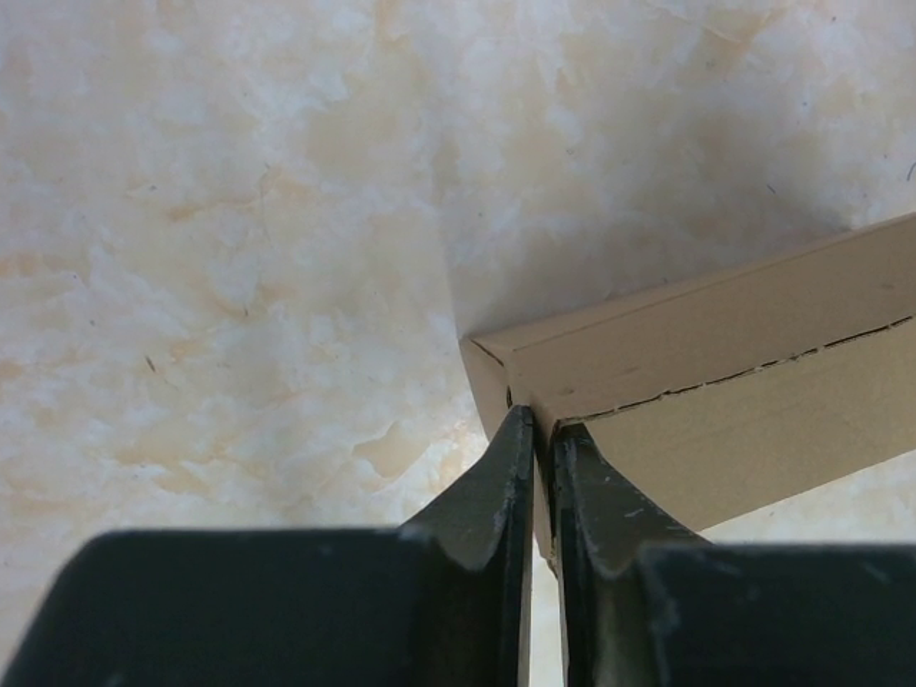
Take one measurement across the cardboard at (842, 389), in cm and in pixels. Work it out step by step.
True span: about 7.2 cm
Opposite edges: (803, 252), (864, 466)
Span in pixels = sqrt((864 - 803)^2 + (466 - 252)^2) = 223 px
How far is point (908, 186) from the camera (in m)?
0.40
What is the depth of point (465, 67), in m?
0.34
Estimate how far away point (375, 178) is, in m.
0.34
